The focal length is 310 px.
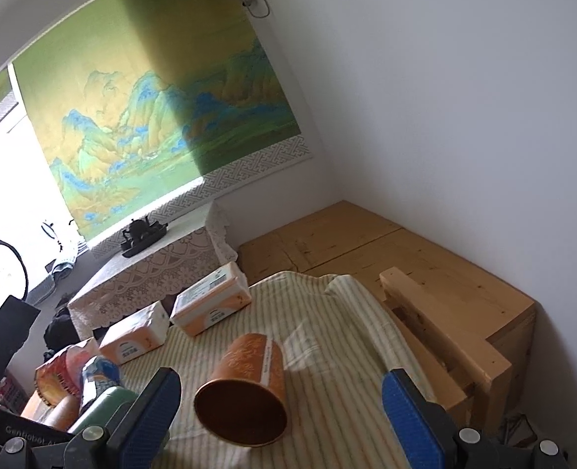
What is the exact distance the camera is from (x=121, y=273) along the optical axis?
104.8 cm

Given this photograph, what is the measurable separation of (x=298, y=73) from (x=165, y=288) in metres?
1.33

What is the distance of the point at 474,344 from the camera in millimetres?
237

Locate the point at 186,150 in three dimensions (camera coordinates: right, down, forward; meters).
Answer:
(-0.572, -0.495, 1.639)

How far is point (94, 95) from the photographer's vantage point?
1417 millimetres

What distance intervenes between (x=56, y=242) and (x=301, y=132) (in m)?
2.28

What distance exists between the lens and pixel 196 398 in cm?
19.1

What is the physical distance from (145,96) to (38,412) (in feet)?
5.41

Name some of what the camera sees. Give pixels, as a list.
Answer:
- orange cup (247,391)
- green cup (108,404)

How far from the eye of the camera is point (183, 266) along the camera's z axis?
3.544 ft

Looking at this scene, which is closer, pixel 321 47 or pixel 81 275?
pixel 321 47

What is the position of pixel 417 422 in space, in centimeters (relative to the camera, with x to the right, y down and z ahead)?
(4.0, 5.5, 7.3)

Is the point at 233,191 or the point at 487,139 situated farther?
the point at 233,191

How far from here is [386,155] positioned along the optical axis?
1.12m

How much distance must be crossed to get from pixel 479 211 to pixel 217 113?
1425mm

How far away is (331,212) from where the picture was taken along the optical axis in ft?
5.76

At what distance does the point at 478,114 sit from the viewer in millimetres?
569

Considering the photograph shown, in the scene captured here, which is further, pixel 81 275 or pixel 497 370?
pixel 81 275
